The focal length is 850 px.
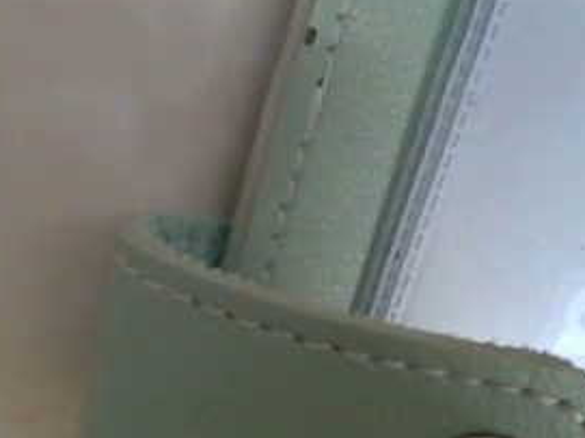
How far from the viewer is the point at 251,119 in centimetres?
8.0

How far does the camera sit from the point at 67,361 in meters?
0.080

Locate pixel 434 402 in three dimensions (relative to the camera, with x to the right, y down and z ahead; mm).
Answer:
(10, 13, 62)

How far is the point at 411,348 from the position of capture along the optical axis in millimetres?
62

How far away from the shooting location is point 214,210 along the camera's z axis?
82mm

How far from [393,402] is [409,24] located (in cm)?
3.5

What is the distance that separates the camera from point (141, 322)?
6.6 centimetres

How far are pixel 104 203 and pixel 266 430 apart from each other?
0.088 ft

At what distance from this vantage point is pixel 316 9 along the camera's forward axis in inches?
2.91

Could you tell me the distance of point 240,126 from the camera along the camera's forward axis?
0.080 meters

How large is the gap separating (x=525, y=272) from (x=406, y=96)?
25 millimetres

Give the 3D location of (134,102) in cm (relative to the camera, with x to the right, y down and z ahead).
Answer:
(-1.4, -1.0, 7.5)

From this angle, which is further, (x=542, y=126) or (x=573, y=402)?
(x=542, y=126)

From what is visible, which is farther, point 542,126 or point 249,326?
point 542,126

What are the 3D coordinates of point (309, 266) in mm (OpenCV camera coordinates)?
(2, 5, 80)

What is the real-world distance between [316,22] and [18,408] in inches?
1.79

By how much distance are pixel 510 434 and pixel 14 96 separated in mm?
48

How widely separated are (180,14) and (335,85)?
15mm

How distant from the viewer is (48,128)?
0.073m

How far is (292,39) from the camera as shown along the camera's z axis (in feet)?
0.250
